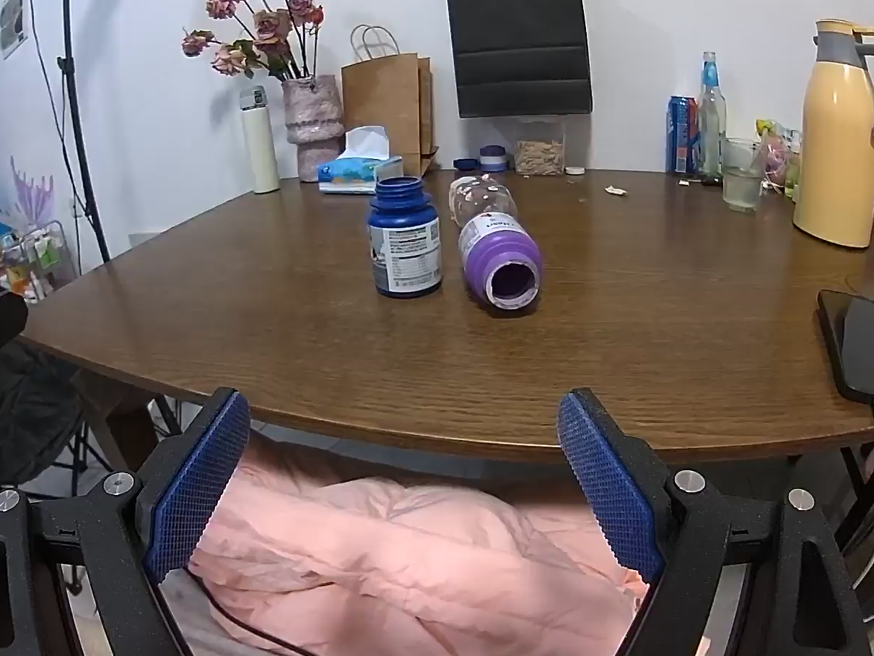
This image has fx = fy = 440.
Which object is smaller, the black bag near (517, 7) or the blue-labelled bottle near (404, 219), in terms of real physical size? the blue-labelled bottle
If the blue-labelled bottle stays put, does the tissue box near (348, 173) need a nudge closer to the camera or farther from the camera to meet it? closer
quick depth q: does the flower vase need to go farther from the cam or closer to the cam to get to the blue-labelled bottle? closer
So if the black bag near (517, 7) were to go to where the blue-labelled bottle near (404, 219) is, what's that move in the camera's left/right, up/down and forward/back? left 0.204 m, down 0.430 m, back 0.321 m
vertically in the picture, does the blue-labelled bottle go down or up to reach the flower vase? up
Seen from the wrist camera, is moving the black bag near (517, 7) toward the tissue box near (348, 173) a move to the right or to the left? left
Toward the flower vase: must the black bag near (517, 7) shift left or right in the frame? left
